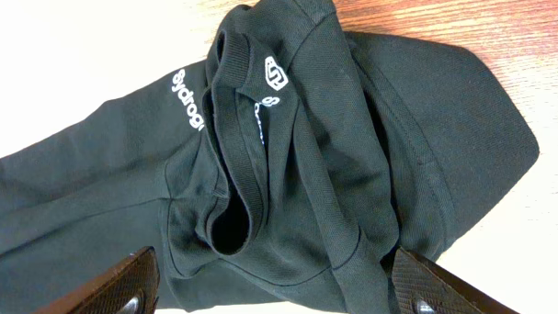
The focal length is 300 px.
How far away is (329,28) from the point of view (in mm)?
166

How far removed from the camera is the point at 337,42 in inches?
6.67

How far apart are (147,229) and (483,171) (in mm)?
252

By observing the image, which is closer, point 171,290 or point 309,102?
point 309,102

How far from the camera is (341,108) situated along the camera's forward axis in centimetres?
18.1

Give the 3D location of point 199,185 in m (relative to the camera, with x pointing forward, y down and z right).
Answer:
(0.224, 0.021, -0.059)

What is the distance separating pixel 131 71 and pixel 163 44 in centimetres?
3.4

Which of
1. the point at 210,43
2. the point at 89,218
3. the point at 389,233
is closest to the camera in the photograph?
the point at 389,233

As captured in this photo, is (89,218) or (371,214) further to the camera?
(89,218)

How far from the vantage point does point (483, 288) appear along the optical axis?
0.688ft

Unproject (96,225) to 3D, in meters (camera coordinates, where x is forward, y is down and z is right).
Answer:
(0.255, 0.058, -0.156)

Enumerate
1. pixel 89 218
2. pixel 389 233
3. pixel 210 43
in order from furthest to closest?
pixel 89 218
pixel 210 43
pixel 389 233

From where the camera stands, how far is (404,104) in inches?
7.59

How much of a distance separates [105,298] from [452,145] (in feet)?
0.65

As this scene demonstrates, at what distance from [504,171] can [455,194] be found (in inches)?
1.29

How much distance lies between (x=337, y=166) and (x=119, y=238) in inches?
7.64

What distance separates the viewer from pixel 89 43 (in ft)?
0.80

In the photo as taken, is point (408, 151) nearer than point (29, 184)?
Yes

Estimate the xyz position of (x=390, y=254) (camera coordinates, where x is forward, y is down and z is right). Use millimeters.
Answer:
(191, 63, 71)

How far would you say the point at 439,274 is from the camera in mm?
72

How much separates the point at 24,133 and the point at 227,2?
216 mm

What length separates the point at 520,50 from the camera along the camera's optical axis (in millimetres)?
189

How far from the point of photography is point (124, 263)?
3.06 inches
